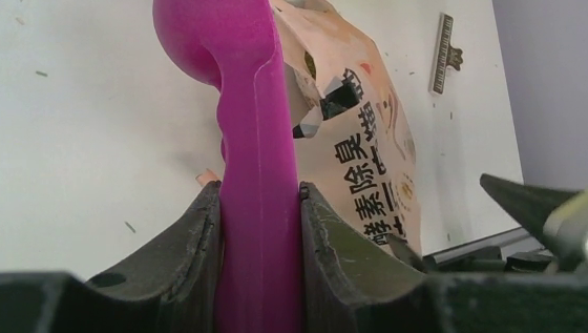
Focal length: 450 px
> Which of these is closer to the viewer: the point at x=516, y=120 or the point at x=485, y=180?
The point at x=485, y=180 sits closer.
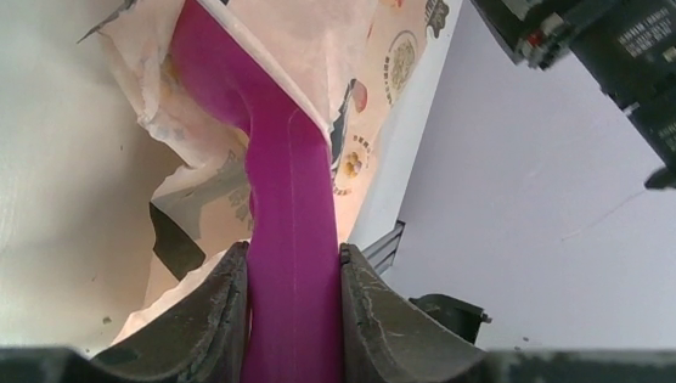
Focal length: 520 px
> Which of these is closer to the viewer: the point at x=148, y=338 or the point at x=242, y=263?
The point at x=148, y=338 sits closer.
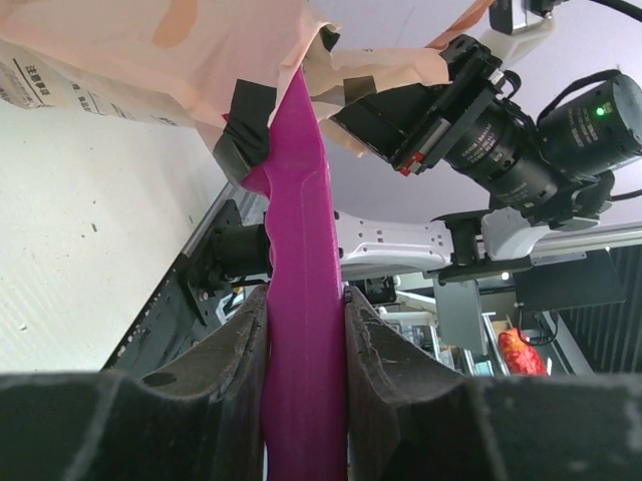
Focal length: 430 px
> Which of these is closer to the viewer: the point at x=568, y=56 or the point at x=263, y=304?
The point at x=263, y=304 sits closer.
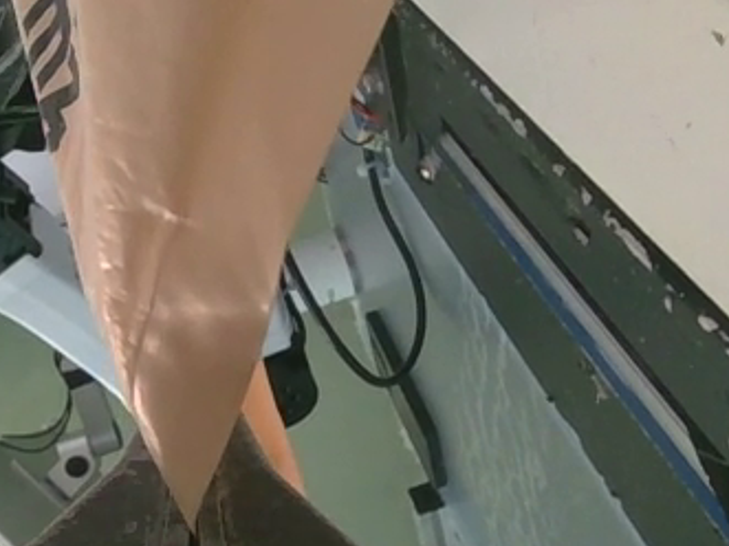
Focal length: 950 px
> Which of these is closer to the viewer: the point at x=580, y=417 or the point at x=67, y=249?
The point at x=580, y=417 sits closer.
